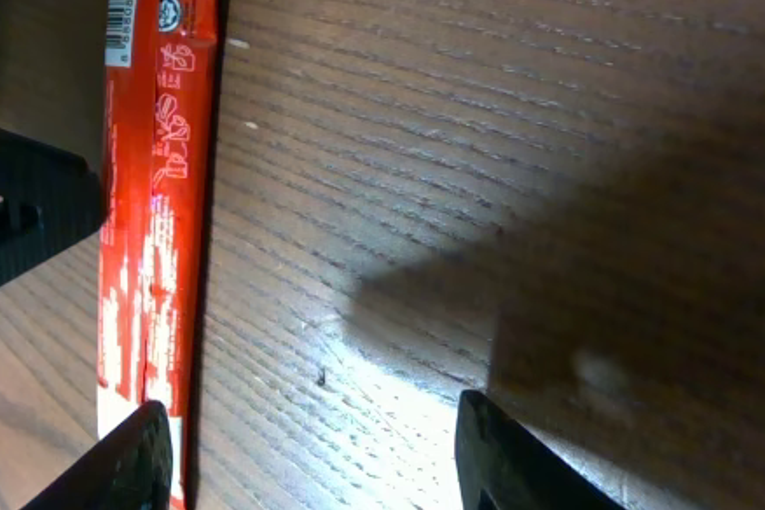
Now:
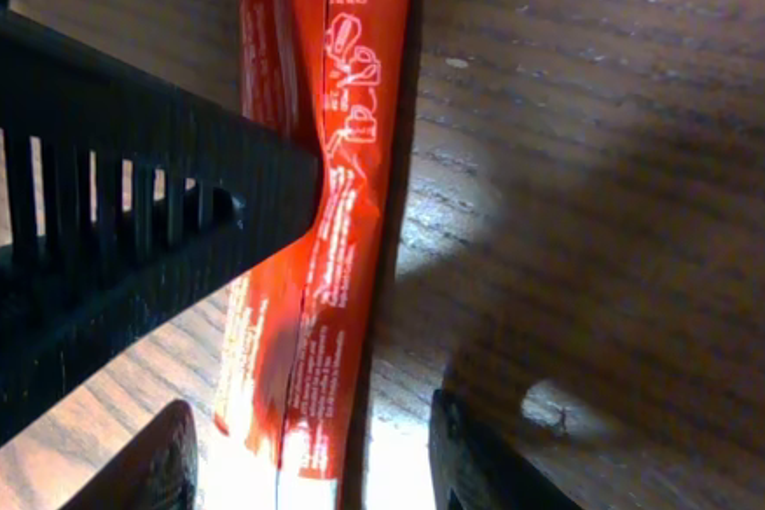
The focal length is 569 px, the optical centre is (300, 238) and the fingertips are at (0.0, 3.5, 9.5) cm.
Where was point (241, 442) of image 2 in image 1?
[115, 391]
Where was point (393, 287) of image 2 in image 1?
[215, 277]
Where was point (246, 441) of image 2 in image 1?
[119, 390]
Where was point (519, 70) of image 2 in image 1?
[285, 131]
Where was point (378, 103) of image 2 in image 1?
[189, 152]
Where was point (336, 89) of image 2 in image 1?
[161, 142]
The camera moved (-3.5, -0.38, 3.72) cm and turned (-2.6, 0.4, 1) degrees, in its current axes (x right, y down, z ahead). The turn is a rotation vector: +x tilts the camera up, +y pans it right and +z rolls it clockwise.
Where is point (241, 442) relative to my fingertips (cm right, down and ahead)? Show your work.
Same point in image 1: (115, 391)
Lens distortion: small
Without the rotation = (115, 391) rotated by (2.6, -0.4, -1) degrees = (115, 367)
Disparity in x = 115 - 241 = -126 px
Pixels from centre = 115 - 300 = -185 px
Depth = (focal length * move right - pixels from centre * move ahead) / disparity = (569 * (-3.5) - (-185) * 3.72) / (-126) = (-1991.5 - (-688.2)) / (-126) = -1303.3 / (-126) = 10.3 cm
Right of the camera = (x - centre x) * depth / focal length = (241 - 300) * 10.3 / 569 = -1.1 cm
Down from the camera = (y - centre y) * depth / focal length = (442 - 238) * 10.3 / 569 = 3.7 cm
Offset = (right, down, depth) - fingertips = (-1.1, 3.7, 10.3) - (0.0, 3.5, 9.5) = (-1.1, 0.2, 0.8) cm
If I closed now, would that point be between the fingertips? maybe
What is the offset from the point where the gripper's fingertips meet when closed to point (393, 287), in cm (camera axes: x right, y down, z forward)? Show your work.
Same point in image 1: (215, 277)
Lens distortion: small
Without the rotation = (215, 277) rotated by (2.6, -0.4, -1) degrees = (212, 253)
Disparity in x = 212 - 393 = -181 px
Pixels from centre = 212 - 300 = -88 px
Depth = (focal length * move right - pixels from centre * move ahead) / disparity = (569 * (-3.5) - (-88) * 3.72) / (-181) = (-1991.5 - (-327.36)) / (-181) = -1664.14 / (-181) = 9.2 cm
Right of the camera = (x - centre x) * depth / focal length = (393 - 300) * 9.2 / 569 = 1.5 cm
Down from the camera = (y - centre y) * depth / focal length = (287 - 238) * 9.2 / 569 = 0.8 cm
Offset = (right, down, depth) - fingertips = (1.5, 0.8, 9.2) - (0.0, 3.5, 9.5) = (1.5, -2.7, -0.3) cm
If I closed now, would that point be between the fingertips? no
